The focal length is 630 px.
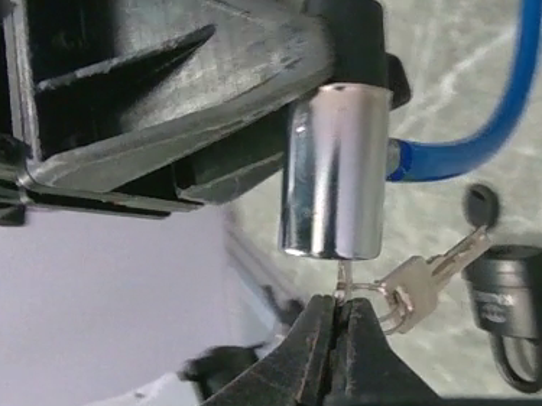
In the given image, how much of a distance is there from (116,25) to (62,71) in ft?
0.061

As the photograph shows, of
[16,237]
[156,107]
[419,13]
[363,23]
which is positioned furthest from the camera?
[16,237]

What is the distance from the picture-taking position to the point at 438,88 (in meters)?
0.398

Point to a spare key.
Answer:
(424, 278)

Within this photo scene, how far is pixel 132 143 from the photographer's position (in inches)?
6.19

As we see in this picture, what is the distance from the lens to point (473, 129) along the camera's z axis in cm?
37.4

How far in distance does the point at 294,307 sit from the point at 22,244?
0.319m

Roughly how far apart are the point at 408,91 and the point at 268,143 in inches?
1.63

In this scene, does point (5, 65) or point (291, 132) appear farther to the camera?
point (5, 65)

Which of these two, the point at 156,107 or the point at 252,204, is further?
the point at 252,204

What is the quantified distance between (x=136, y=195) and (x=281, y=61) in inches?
2.71

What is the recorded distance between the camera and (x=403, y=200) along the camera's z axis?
458 millimetres

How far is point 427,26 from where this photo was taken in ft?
1.307

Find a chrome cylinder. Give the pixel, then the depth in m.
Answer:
(334, 174), 0.138 m

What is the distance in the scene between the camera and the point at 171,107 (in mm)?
162

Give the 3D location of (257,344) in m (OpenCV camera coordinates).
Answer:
(-0.014, 0.182, 0.811)

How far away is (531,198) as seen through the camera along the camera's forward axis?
33.7cm

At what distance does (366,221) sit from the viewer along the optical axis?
138 millimetres

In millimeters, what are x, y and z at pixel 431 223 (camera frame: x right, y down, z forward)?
(113, 14, 431)
